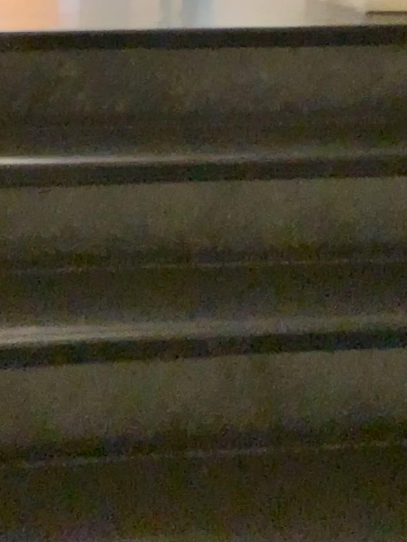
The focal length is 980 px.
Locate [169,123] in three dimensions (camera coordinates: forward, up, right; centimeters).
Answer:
(164, 25, -6)

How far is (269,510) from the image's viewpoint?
119 centimetres

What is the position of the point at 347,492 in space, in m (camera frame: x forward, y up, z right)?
(1.23, -0.27, 0.18)

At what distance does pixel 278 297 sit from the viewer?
4.69ft

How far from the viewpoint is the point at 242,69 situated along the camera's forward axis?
5.55 feet

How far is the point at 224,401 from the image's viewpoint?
1.27 metres

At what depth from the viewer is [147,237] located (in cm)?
147

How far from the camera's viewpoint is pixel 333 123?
1.68 m

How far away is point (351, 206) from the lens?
149 centimetres

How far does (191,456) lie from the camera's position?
1267 mm

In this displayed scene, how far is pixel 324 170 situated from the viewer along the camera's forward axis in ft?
4.88

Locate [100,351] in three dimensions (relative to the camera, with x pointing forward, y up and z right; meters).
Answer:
(1.23, -0.10, -0.13)

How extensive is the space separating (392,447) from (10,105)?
32.7 inches
